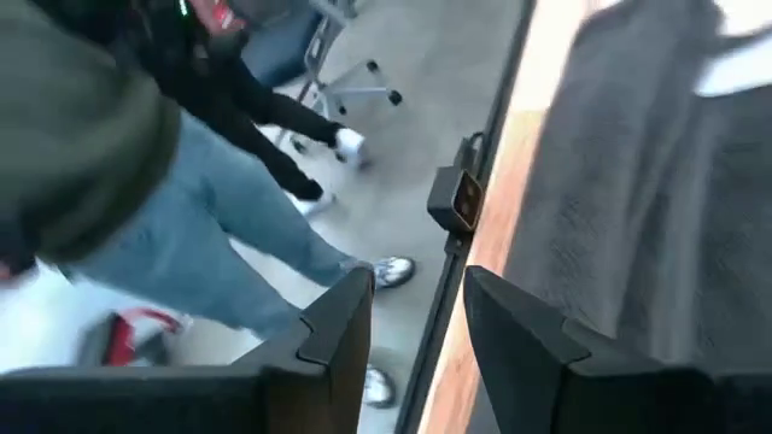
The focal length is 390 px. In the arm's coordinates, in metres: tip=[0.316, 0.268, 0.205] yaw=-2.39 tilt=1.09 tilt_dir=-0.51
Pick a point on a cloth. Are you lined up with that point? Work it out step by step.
Cloth: at (625, 211)
Where the gripper would land if lowered straight down: (560, 412)
Error right in the picture ~ 0.079 m
Error up in the picture ~ 0.122 m
Picture right, in the arm's axes = (cos(yaw), sin(yaw)) = (cos(-2.39), sin(-2.39)) = (-0.731, -0.683)
Picture up, in the arm's axes = (-sin(yaw), cos(yaw)) = (0.683, -0.731)
Move = error right * picture right + error up * picture up = 0.079 * (-0.731, -0.683) + 0.122 * (0.683, -0.731) = (0.026, -0.143) m
Goal = tip + move = (0.316, 0.268) + (0.026, -0.143) = (0.342, 0.125) m
Distance to move = sqrt(0.026**2 + (-0.143)**2) = 0.145 m
Lined up (within 0.02 m)? 0.145 >= 0.02, so no
